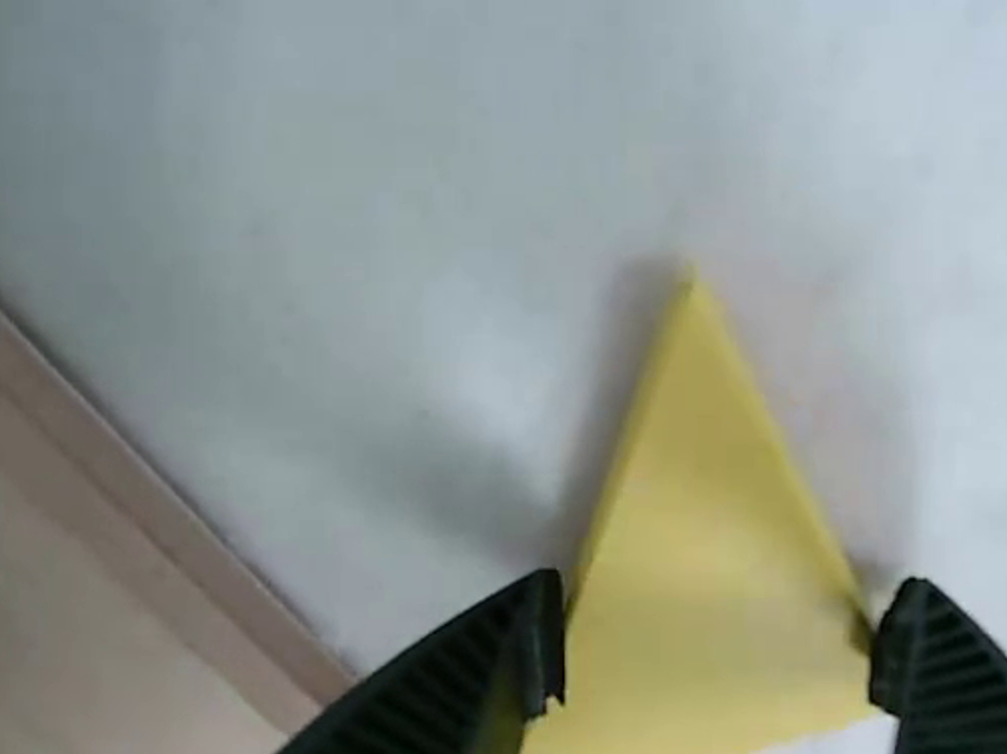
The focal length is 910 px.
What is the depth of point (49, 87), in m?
0.101
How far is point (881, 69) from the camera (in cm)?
9.2
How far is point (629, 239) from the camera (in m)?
0.104
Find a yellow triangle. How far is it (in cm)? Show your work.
Location: (719, 519)
Opposite edges: (583, 544), (867, 624)
Size in pixels = sqrt((867 - 583)**2 + (624 - 544)**2) = 295 px
Actual size ~ 3.9 cm
Distance = focal length * actual size / size in pixels = 910 * 3.9 / 295 = 12.0 cm
